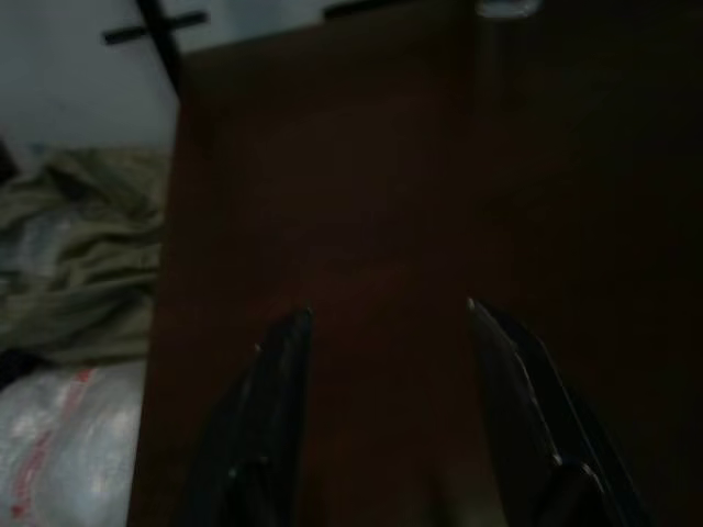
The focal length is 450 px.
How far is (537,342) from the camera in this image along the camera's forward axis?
0.075 m

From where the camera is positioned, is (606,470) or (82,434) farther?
(82,434)

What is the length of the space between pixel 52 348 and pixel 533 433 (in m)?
0.782

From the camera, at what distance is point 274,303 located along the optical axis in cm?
24.9

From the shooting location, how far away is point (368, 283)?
24.9cm

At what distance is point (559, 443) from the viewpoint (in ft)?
0.226

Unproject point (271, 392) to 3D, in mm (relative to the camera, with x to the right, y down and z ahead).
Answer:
(-15, 22, 77)

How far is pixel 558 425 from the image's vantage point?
71 mm

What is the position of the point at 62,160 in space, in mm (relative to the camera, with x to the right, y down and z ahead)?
(-592, -203, 892)

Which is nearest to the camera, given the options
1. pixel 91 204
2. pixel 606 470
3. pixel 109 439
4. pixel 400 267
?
pixel 606 470

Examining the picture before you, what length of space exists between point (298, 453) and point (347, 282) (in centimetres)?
17.5

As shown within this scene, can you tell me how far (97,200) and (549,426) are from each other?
1008 mm

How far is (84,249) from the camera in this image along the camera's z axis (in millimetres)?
767

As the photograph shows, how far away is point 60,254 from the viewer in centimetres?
74.7

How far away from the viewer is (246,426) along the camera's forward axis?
72mm

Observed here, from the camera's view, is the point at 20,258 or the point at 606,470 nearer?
the point at 606,470

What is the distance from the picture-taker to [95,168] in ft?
3.033

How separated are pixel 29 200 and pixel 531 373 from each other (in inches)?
40.50

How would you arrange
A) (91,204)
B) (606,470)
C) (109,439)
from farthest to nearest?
(91,204)
(109,439)
(606,470)

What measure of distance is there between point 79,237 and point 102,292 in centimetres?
15.7

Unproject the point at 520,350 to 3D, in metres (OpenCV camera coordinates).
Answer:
(0.029, 0.016, 0.079)

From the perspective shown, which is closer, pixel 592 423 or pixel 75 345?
pixel 592 423

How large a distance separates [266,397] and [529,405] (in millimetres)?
45
